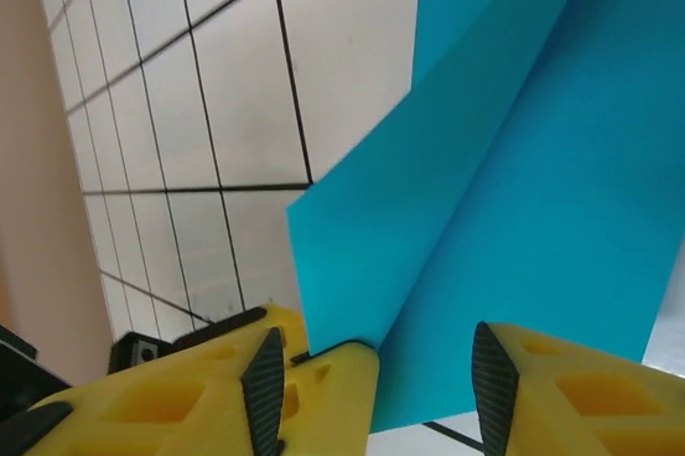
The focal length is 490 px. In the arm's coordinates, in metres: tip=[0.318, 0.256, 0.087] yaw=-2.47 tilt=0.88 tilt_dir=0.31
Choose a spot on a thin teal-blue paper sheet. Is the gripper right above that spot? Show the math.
Thin teal-blue paper sheet: at (523, 192)
Spot straight below the gripper: (567, 254)
Offset right in the picture ~ -0.014 m
Offset up in the picture ~ 0.016 m
Picture right, in the arm's axes = (cos(yaw), sin(yaw)) = (cos(-2.47), sin(-2.47)) = (-0.783, -0.622)
Picture up, in the arm's axes = (-sin(yaw), cos(yaw)) = (0.622, -0.783)
Move = offset right * picture right + offset up * picture up = -0.014 * (-0.783, -0.622) + 0.016 * (0.622, -0.783) = (0.021, -0.004) m
New position = tip + move = (0.318, 0.256) + (0.021, -0.004) = (0.339, 0.252) m
Distance to move = sqrt(0.021**2 + (-0.004)**2) = 0.021 m
Lined up (within 0.02 m)? 0.021 >= 0.02, so no
